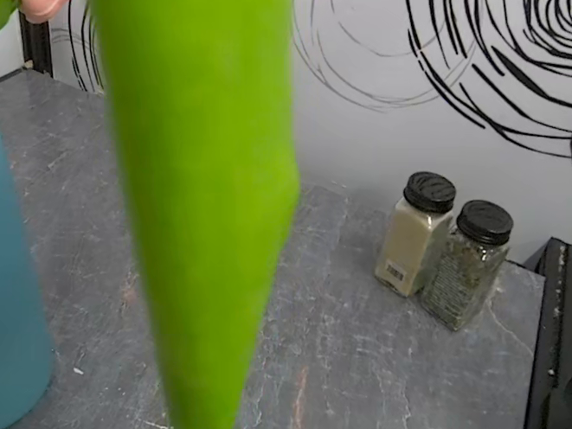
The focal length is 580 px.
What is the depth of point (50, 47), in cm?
87.5
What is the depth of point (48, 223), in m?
0.582
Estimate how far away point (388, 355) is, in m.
0.498
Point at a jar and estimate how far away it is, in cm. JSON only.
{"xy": [418, 233], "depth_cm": 51.0}
